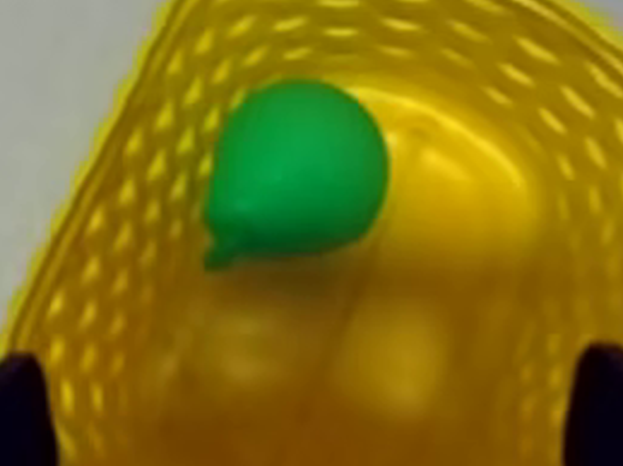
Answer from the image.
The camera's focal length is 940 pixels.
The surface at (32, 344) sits 266 millimeters from the camera.
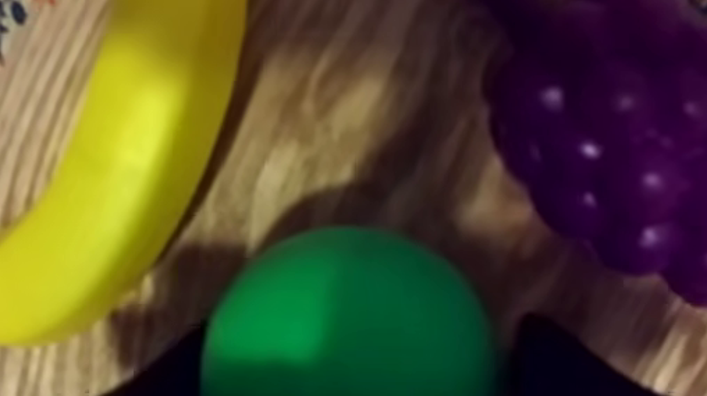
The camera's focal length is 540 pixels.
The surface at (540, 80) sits 97 millimeters from the camera.
